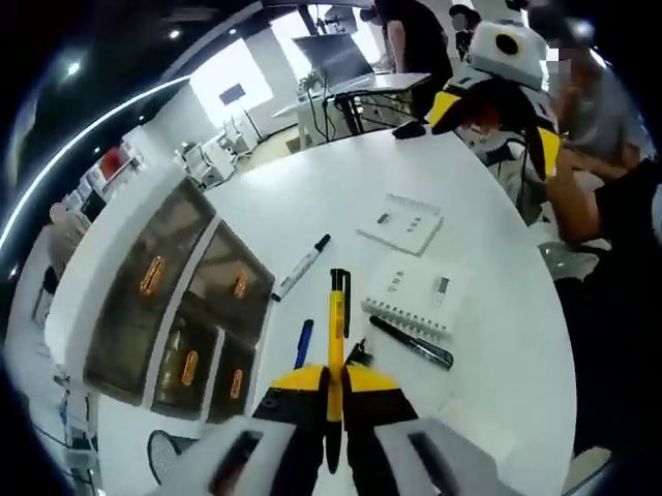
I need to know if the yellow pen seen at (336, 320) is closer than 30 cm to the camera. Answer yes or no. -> Yes
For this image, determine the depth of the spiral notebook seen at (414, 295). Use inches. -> Approx. 8.9 in
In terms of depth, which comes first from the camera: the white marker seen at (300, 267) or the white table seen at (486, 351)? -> The white table
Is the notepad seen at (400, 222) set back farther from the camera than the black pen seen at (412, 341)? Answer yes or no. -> Yes
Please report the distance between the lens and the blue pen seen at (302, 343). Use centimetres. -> Approx. 24.2 cm
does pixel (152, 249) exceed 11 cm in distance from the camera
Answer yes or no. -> Yes
